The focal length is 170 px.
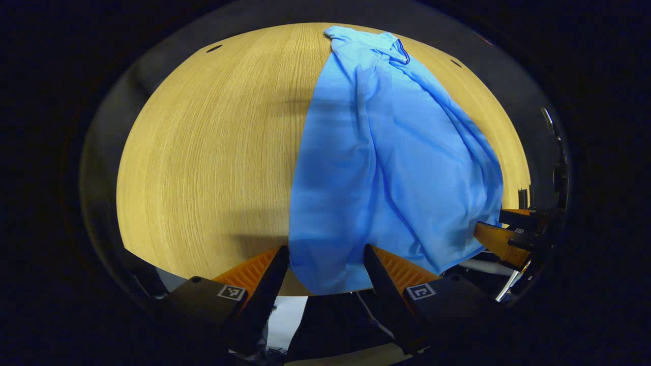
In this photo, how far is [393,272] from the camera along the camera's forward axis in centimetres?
9.3

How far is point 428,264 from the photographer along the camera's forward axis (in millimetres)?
142

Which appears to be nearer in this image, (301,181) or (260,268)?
(260,268)

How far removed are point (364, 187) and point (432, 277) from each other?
108mm

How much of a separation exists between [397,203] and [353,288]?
0.366 ft

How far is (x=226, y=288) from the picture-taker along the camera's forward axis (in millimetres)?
63

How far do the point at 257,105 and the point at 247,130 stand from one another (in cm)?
4.1

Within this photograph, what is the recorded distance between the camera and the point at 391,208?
0.15 meters

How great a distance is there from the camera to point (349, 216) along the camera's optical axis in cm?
14.6

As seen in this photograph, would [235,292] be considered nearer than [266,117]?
Yes

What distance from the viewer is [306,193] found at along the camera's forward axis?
15.0 centimetres

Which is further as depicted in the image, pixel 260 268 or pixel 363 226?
pixel 363 226

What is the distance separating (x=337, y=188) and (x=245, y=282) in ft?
0.38

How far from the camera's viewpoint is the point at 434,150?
16.7 cm

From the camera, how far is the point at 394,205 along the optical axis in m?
0.15

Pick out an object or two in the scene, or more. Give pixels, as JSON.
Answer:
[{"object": "wooden table", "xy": [213, 152]}, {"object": "blue shirt", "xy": [386, 167]}]

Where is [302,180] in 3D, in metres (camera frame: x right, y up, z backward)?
(-0.021, 0.007, -0.152)

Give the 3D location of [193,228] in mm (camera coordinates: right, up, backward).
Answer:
(-155, -56, -138)
